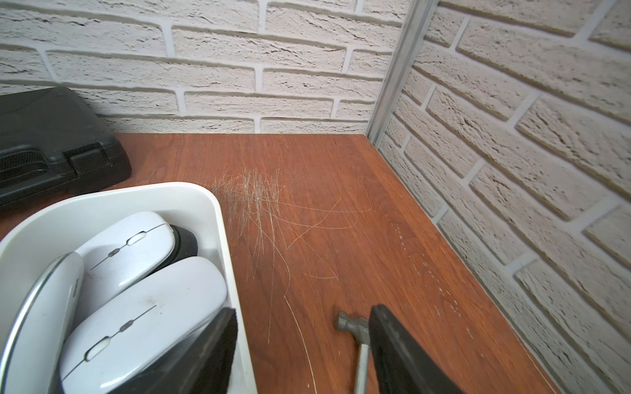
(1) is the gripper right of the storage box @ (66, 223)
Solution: Yes.
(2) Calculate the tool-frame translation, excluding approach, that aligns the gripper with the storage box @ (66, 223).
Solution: 23 centimetres left, 3 centimetres down.
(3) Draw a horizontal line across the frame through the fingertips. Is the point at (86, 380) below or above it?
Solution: Below.
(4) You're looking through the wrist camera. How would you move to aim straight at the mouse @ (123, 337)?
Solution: 12 centimetres left, 6 centimetres down.
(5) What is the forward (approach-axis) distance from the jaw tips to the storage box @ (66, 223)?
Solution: 11 centimetres.
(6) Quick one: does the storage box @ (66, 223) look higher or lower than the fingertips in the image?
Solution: Higher.
